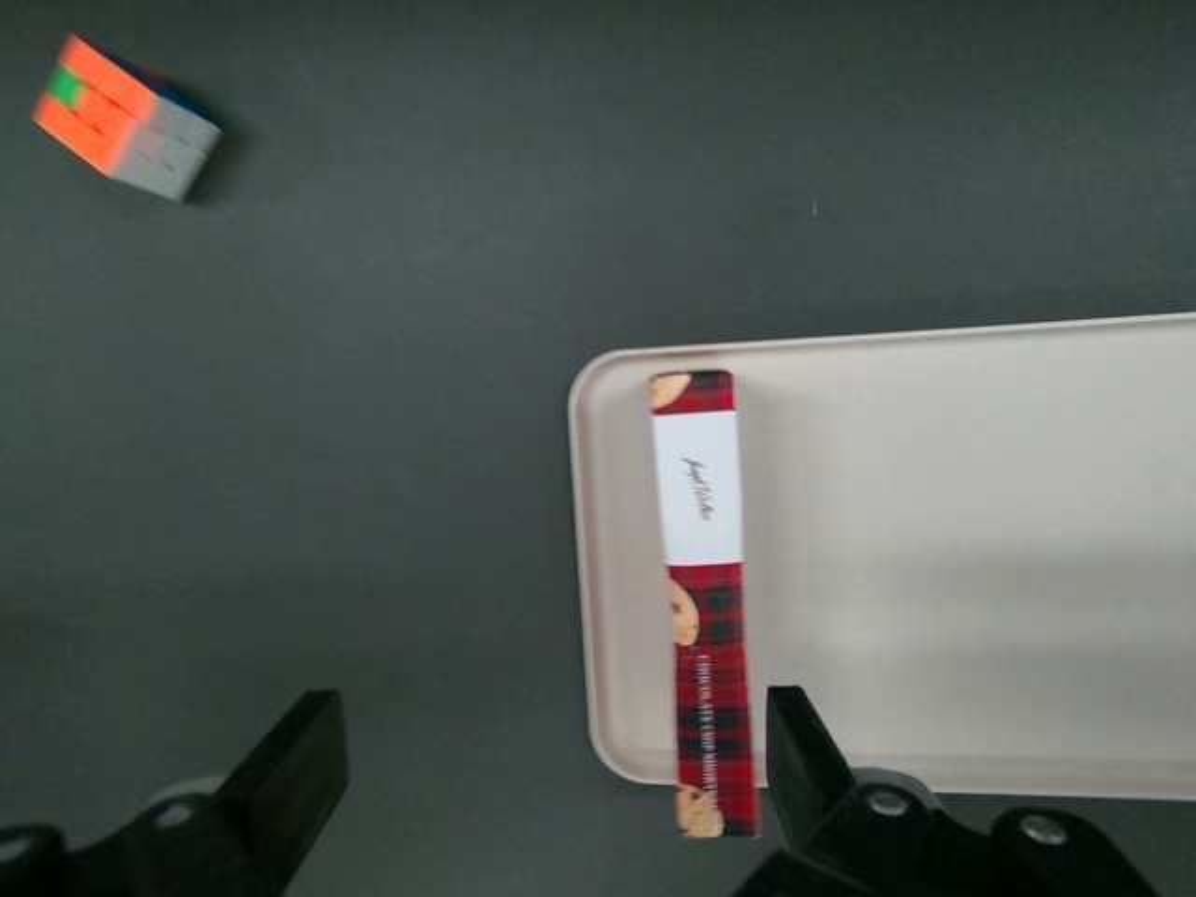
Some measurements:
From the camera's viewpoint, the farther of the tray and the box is the tray.
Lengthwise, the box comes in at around 9 in.
